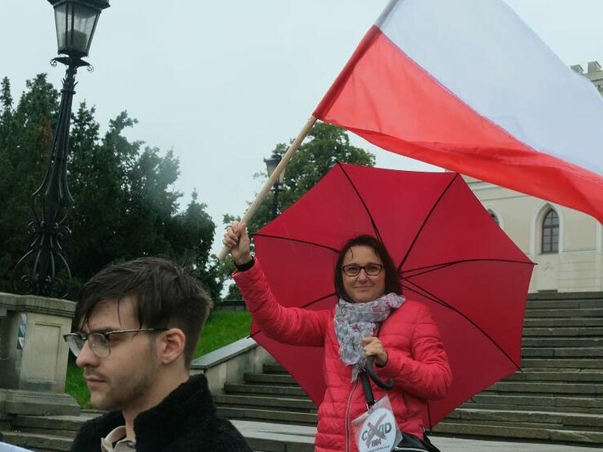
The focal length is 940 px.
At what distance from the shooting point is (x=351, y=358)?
3.84 m

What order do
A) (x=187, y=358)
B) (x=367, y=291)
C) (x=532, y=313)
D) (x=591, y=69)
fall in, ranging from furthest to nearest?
(x=591, y=69) → (x=532, y=313) → (x=367, y=291) → (x=187, y=358)

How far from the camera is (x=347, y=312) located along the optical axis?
4.01 meters

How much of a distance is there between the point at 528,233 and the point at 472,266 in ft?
121

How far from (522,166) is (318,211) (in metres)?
1.12

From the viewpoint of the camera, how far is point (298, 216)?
16.2ft

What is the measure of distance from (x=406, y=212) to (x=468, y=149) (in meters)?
0.51

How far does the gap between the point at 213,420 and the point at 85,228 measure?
2029cm

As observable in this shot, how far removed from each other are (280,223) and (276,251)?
0.17 m

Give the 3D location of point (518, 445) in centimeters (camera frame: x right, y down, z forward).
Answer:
(214, 218, 911)

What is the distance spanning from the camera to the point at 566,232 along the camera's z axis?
129ft

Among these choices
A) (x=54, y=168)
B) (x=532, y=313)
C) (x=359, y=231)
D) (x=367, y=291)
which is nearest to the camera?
(x=367, y=291)

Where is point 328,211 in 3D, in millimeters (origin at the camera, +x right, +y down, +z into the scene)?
(143, -74, 4889)

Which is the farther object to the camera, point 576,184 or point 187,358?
point 576,184

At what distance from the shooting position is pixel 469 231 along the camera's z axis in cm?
474

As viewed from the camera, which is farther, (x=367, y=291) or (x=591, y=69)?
(x=591, y=69)

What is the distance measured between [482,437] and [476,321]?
576 centimetres

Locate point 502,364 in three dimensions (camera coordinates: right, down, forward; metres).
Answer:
(1.00, 0.69, 4.60)

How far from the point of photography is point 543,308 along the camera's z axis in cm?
1904

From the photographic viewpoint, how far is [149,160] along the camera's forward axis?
24745 millimetres

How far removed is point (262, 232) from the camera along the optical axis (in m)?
4.97

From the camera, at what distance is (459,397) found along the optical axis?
14.7 ft
